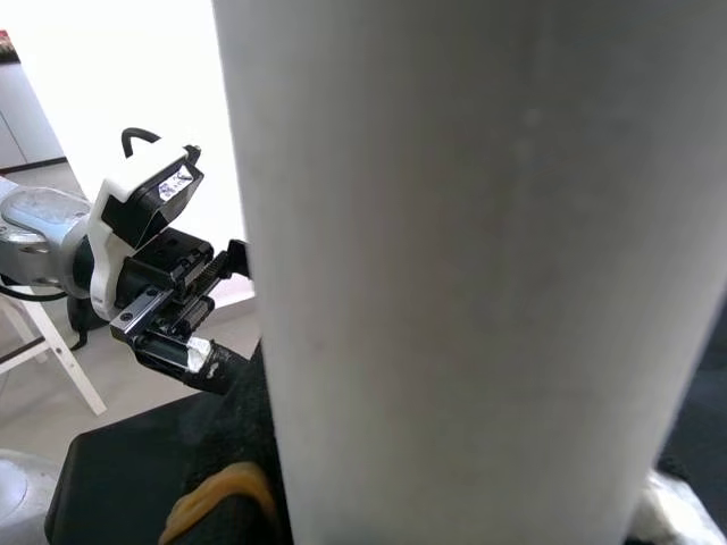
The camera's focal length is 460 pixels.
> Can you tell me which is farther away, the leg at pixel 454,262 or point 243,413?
point 243,413
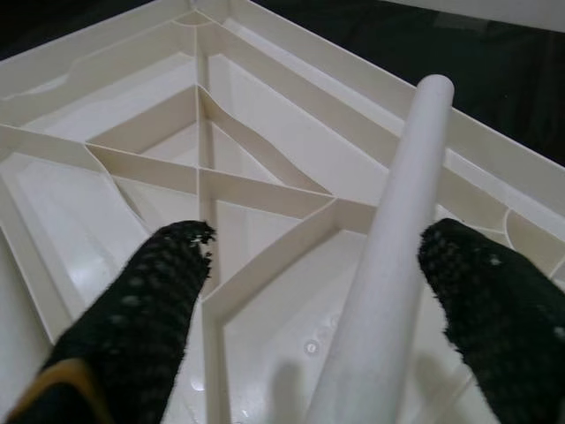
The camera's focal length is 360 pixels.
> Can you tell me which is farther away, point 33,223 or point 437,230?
point 33,223
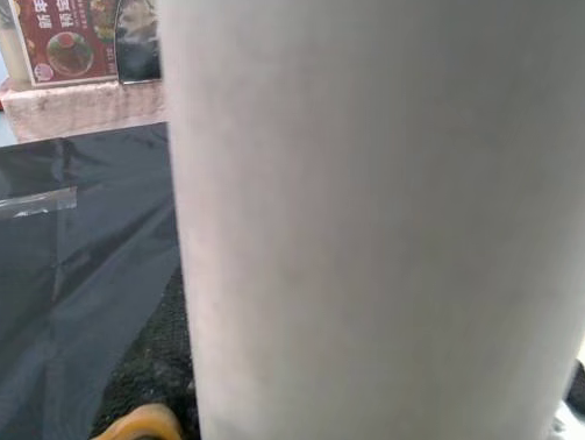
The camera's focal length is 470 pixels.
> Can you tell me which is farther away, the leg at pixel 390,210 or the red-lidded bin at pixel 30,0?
the red-lidded bin
